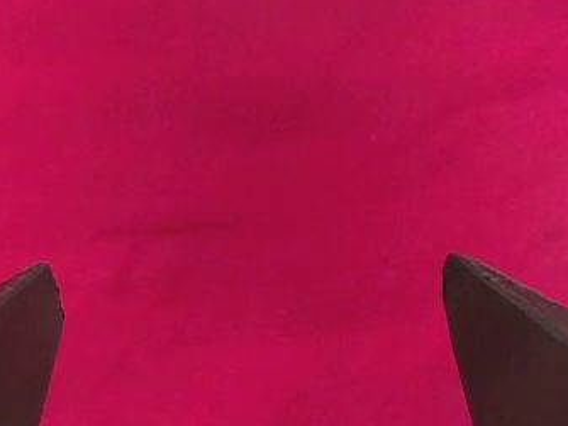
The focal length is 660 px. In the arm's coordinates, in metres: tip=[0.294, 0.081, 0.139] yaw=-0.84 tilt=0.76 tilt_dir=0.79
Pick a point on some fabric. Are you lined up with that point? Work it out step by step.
Fabric: at (246, 133)
Going straight down, the gripper lands at: (274, 201)
Offset right in the image ≈ -0.012 m
Offset up in the image ≈ 0.028 m
Image right, in the arm's axes = (cos(yaw), sin(yaw)) = (cos(-0.84), sin(-0.84)) = (0.667, -0.745)
Image up, in the arm's axes = (-sin(yaw), cos(yaw)) = (0.745, 0.667)
Move = offset right × image right + offset up × image up = -0.012 × (0.667, -0.745) + 0.028 × (0.745, 0.667) = (0.013, 0.028) m
New position = tip + move = (0.294, 0.081) + (0.013, 0.028) = (0.307, 0.109) m
Distance to move = √(0.013² + 0.028²) = 0.031 m
Lined up (within 0.02 m)? 0.031 ≥ 0.02, so no
